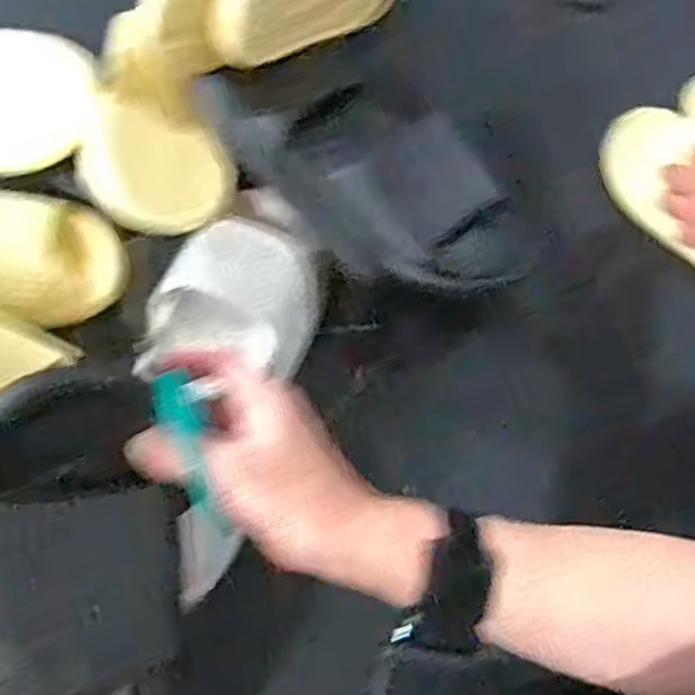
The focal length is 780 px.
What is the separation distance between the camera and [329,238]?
2.041ft

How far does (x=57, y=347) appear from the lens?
606mm

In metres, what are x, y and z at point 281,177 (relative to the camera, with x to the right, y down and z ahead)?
(-0.053, -0.139, 0.648)

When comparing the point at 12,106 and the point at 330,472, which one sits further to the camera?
the point at 12,106

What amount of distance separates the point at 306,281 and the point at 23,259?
0.211 meters

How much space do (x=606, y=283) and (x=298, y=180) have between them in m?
0.276

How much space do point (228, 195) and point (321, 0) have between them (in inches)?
7.37

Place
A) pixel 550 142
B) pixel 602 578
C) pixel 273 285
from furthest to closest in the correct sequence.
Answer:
pixel 550 142 → pixel 273 285 → pixel 602 578

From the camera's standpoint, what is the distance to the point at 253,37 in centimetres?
61.1

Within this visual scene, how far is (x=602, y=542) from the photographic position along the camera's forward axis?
381 millimetres

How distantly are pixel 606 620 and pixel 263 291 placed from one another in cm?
33.9

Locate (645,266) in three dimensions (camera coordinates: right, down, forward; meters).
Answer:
(0.258, -0.070, 0.661)

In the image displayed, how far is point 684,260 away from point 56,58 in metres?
0.541

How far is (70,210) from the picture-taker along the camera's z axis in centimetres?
65.4

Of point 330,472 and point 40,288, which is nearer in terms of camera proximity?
point 330,472

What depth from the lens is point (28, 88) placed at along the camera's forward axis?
643 mm

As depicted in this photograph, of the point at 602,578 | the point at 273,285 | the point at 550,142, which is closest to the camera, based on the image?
the point at 602,578

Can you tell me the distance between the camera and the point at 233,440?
381 mm

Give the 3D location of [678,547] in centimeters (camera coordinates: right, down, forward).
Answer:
(16.3, 9.8, 37.5)

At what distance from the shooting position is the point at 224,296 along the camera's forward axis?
0.584 meters

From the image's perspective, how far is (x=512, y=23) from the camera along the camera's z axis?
84.9 cm

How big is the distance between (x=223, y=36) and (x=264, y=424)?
350mm

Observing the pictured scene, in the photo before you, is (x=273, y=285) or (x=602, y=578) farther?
(x=273, y=285)
